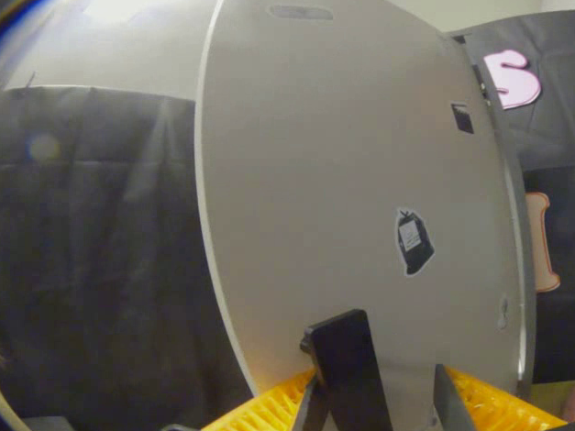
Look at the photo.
| distance camera to the point at (171,369) (m) | 0.807 |
| the point at (549,104) depth (from camera) (m) | 0.557 |
| camera-to-point at (569,348) distance (m) | 0.506 |
